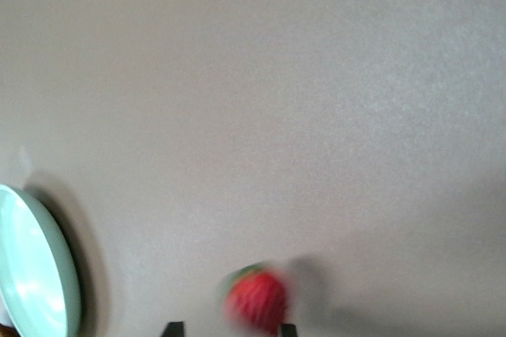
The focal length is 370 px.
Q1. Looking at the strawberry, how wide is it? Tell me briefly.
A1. The strawberry: about 0.030 m.

